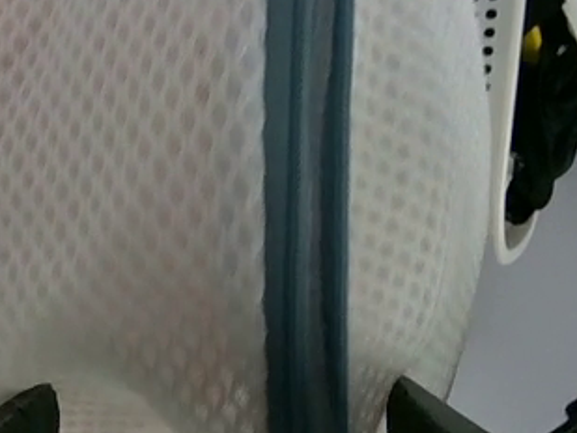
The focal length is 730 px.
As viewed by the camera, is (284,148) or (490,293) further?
(490,293)

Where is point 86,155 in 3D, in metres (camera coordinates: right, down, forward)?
(-0.033, -0.010, 0.119)

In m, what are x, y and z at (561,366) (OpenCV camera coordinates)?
(0.272, 0.152, 0.745)

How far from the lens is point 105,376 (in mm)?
127

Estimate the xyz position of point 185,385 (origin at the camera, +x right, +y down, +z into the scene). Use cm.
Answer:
(-1.7, 2.8, 11.9)

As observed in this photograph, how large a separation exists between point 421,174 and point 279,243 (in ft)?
0.100

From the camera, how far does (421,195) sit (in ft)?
0.422

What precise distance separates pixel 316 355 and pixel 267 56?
0.153 feet

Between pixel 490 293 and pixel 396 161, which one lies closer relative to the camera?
pixel 396 161

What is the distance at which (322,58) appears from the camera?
4.54 inches

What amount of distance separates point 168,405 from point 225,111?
0.050 m

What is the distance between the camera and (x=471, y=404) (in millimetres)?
789

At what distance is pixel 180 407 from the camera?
0.121 meters

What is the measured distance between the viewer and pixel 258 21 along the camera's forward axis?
0.112 meters

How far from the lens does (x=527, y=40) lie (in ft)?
1.759

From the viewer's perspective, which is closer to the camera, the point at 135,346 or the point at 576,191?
the point at 135,346

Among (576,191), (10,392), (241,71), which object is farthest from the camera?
(576,191)

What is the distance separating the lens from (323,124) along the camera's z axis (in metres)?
0.116

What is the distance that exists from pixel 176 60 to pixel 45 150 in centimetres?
2.8

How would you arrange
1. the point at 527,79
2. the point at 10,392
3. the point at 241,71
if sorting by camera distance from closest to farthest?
1. the point at 241,71
2. the point at 10,392
3. the point at 527,79

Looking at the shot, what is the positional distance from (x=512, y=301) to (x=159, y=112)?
699mm

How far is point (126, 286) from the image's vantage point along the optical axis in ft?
0.385

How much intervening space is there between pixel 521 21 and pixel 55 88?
438 millimetres
